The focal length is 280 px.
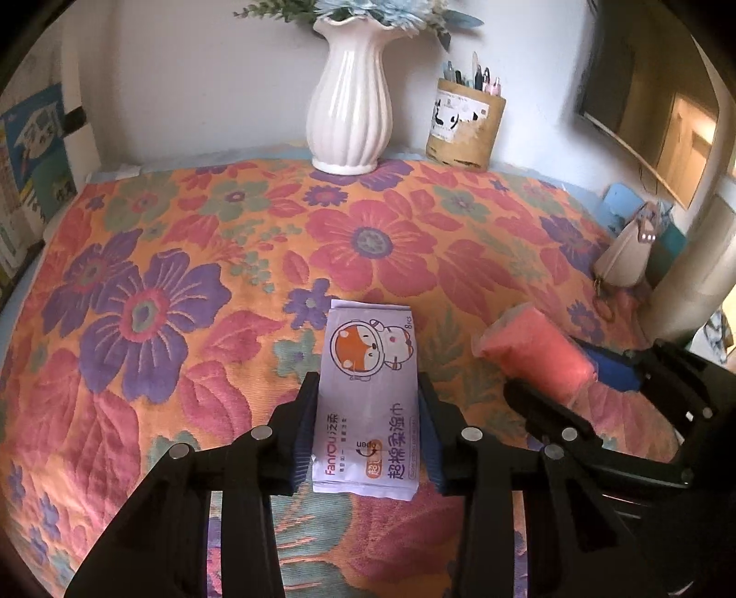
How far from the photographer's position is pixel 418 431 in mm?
98

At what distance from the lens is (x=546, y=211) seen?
30.1 centimetres

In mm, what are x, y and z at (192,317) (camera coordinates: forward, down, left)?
(140, 6, 99)

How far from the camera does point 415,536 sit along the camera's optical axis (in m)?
0.086

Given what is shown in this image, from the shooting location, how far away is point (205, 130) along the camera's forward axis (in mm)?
286

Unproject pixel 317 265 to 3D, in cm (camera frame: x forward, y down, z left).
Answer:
(17.9, -2.7, 3.1)

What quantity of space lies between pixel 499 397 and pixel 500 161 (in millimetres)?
460

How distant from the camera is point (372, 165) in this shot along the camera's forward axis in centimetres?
28.1

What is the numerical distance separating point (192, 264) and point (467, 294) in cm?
18.8

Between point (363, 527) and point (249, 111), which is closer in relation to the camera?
point (363, 527)

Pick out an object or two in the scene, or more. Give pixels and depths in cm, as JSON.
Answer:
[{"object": "white vase", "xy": [350, 101], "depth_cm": 21.1}, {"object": "pink pack", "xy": [534, 350], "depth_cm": 12.6}, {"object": "floral cloth", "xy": [138, 322], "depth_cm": 13.1}, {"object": "pen holder", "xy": [465, 129], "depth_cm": 29.3}]

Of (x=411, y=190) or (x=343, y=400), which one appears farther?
(x=411, y=190)

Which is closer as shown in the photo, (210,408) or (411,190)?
(210,408)

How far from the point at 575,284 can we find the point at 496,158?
12.76 inches

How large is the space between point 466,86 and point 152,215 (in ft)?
1.241

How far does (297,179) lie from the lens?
25.7 centimetres

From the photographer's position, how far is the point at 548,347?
12.3 cm

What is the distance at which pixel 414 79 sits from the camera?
0.295m
